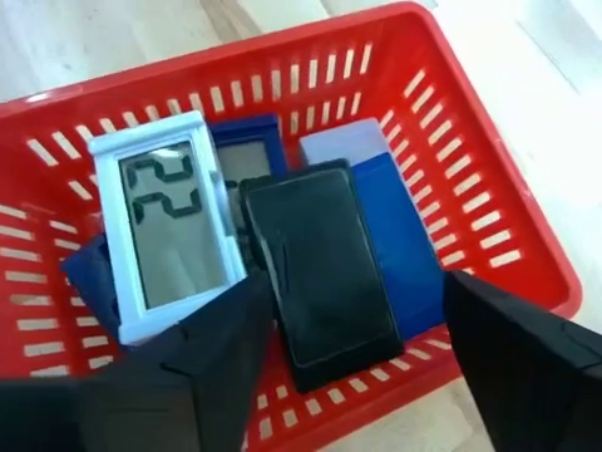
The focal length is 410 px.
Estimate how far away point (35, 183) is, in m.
0.131
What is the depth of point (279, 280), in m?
0.119
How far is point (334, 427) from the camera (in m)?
0.103
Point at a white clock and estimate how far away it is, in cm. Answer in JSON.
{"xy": [166, 226], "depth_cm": 11.9}
